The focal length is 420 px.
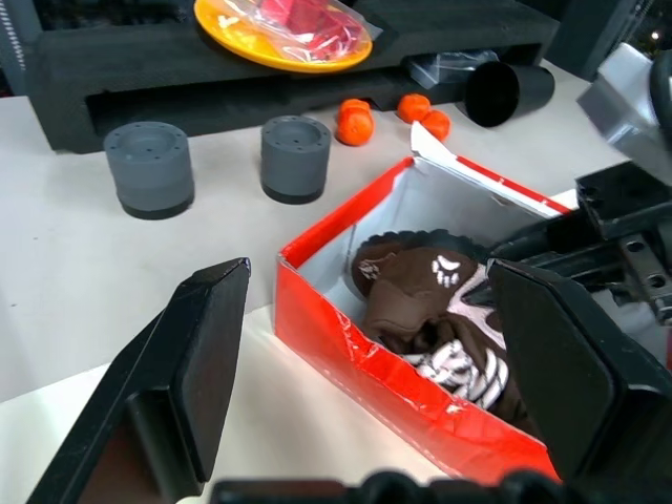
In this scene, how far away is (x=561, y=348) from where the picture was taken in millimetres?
73

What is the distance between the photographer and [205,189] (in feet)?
1.307

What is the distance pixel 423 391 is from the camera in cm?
21.1

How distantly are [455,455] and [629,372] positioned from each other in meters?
0.193

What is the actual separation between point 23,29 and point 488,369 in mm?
734

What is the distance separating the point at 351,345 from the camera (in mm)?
232

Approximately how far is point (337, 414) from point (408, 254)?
11.3 centimetres

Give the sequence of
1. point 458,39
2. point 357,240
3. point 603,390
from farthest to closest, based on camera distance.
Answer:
point 458,39 → point 357,240 → point 603,390

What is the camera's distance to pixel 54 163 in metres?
0.393

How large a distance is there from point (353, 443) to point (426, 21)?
488 millimetres

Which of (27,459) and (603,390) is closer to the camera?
(603,390)

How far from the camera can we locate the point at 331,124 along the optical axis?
49.8 cm

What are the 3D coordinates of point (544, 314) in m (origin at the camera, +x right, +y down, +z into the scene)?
(0.040, 0.012, 0.078)

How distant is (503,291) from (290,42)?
1.345ft

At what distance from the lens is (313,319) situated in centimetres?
24.4

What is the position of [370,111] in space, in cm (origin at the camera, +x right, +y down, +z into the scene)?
(4.1, -16.6, 48.6)

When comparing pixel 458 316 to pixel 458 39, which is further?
pixel 458 39

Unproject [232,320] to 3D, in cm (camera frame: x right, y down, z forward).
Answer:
(-2.2, 1.5, 8.9)

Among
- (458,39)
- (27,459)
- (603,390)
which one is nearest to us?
(603,390)

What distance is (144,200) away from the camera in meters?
0.344

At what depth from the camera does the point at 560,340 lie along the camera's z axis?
2.88 inches

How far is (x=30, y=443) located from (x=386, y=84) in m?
0.490

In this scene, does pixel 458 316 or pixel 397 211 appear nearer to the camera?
pixel 458 316
